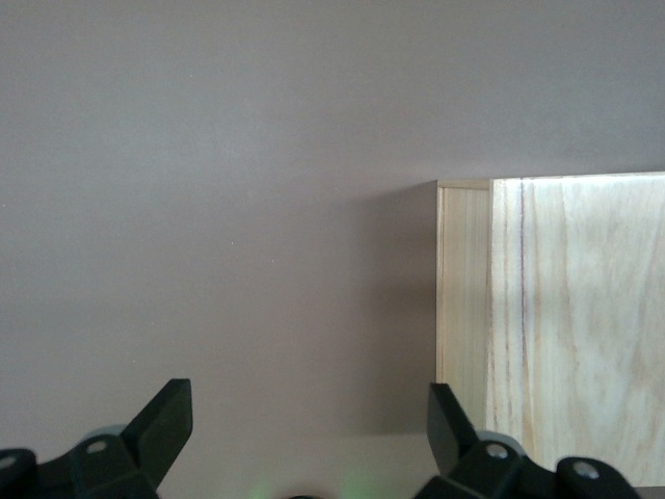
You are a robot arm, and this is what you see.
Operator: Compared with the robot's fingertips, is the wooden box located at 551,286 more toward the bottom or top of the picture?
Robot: top
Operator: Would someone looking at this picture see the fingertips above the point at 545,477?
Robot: yes
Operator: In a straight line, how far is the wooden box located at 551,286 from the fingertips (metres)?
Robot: 0.329 m
